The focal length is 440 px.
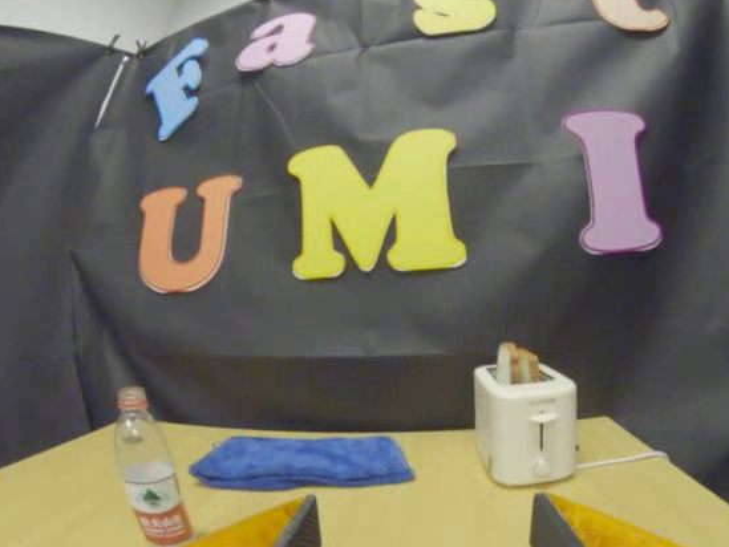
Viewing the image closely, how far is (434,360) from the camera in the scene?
0.767m

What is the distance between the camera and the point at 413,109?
2.818 feet

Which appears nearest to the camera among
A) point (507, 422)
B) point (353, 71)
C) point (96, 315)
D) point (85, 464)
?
point (507, 422)

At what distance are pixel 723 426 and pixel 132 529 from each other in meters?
0.948

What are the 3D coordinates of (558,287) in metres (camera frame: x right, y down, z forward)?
(0.335, 0.023, 0.689)

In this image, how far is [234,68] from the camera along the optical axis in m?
1.086

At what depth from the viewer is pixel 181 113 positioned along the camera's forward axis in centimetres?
112.1

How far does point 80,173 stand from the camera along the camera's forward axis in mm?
1093

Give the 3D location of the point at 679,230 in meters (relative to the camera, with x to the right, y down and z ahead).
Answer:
(0.526, -0.099, 0.582)

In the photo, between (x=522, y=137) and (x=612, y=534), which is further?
(x=522, y=137)

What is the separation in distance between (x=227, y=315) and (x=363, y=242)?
0.354 metres

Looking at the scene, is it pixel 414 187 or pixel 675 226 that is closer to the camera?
pixel 675 226

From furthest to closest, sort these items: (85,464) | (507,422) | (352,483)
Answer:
(85,464)
(352,483)
(507,422)

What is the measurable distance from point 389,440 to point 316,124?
777 mm

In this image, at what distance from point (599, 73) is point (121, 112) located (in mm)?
1388

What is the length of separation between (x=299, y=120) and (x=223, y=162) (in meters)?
0.227

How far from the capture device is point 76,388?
0.960m

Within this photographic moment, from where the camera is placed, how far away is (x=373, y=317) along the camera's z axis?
0.814 m

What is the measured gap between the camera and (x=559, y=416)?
477 millimetres

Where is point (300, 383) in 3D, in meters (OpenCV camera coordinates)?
(-0.135, 0.250, 0.842)

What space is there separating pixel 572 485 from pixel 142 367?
3.314ft

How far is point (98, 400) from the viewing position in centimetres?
99.4
